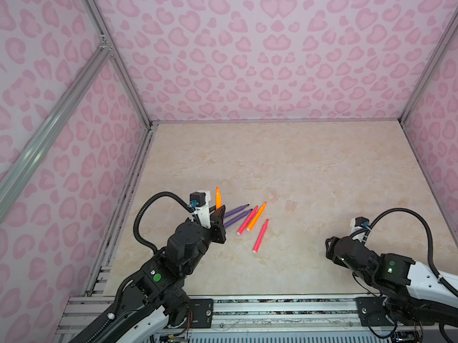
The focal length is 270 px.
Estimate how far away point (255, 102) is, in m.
1.192
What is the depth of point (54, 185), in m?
0.742
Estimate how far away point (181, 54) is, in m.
1.010
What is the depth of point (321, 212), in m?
0.950
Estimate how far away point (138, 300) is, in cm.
51.7
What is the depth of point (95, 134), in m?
0.912
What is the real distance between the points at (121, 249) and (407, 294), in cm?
82.3
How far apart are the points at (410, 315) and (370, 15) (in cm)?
89.1
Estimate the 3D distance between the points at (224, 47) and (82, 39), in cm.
45.3
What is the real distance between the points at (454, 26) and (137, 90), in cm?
120.4
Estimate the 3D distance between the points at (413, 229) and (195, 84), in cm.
97.7
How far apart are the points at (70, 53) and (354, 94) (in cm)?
103.9
